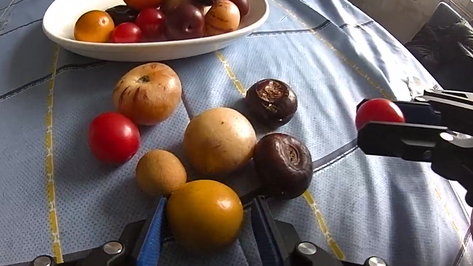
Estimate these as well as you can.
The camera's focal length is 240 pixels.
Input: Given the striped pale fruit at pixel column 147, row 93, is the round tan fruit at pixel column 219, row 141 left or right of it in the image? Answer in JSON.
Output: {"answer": "right"}
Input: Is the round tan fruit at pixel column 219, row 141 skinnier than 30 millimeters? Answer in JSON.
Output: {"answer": false}
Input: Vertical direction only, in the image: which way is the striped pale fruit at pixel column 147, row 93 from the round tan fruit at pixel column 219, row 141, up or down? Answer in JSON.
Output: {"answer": "up"}
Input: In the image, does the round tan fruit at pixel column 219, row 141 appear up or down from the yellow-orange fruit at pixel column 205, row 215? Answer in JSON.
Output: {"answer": "up"}
